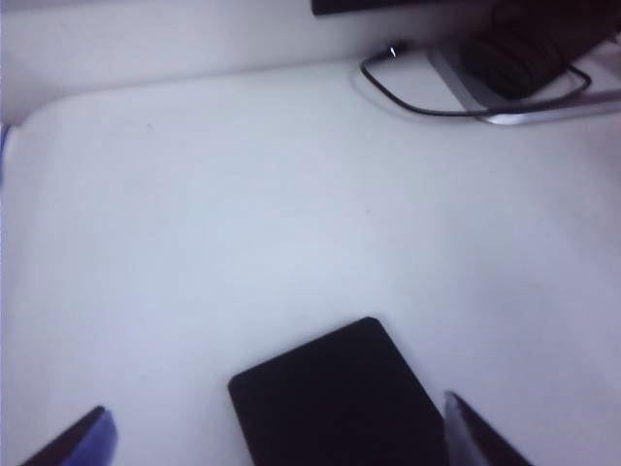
Query: Find the distance between the drive near 335,404 and the camera. I need it in millimeters. Answer in JSON.
Result: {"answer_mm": 198}
Query: Find the distance between the point at 370,62 and the camera. I need it in millimeters. Answer in JSON.
Result: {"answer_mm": 418}
Query: Find the distance between the point at 2,273 and the camera. I need it in millimeters. Answer in JSON.
Result: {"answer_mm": 264}
